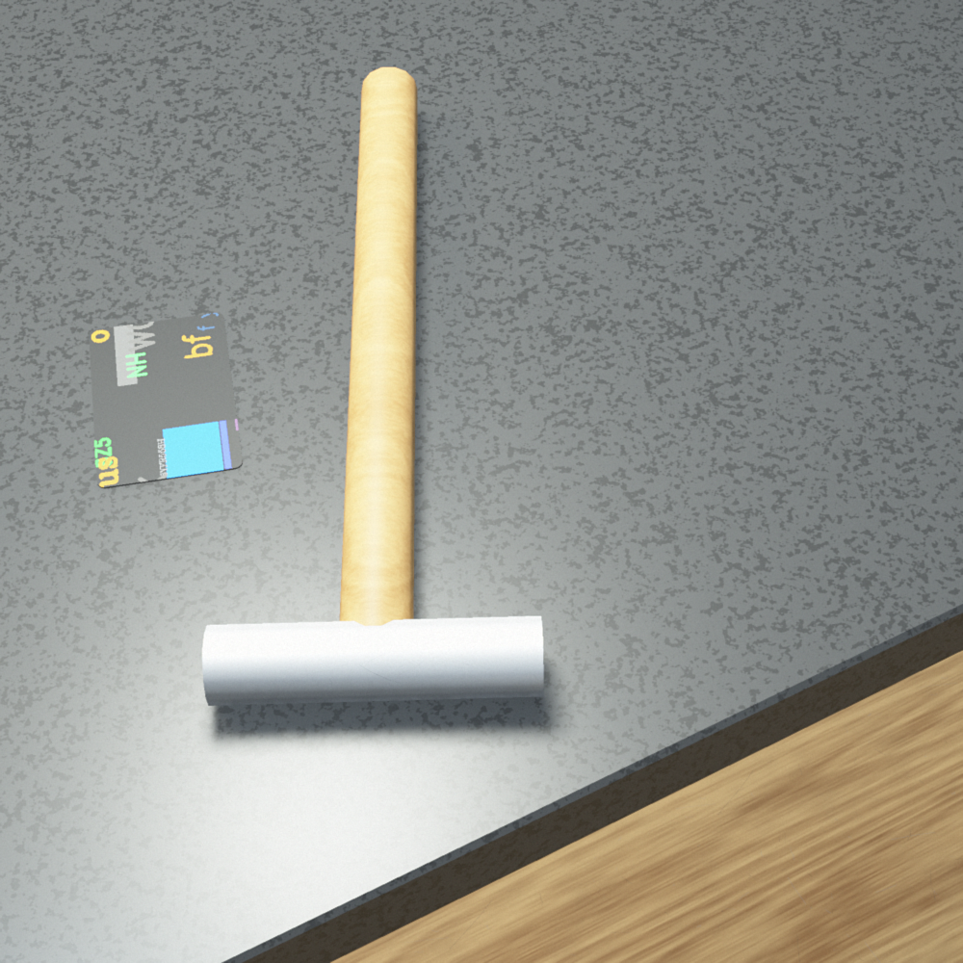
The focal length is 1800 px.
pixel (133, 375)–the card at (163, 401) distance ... 2 cm
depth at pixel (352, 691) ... 58 cm
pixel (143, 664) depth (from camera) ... 61 cm
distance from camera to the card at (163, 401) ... 69 cm
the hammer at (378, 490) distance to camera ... 63 cm
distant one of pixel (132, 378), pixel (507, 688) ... Pixel (132, 378)
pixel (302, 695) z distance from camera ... 58 cm
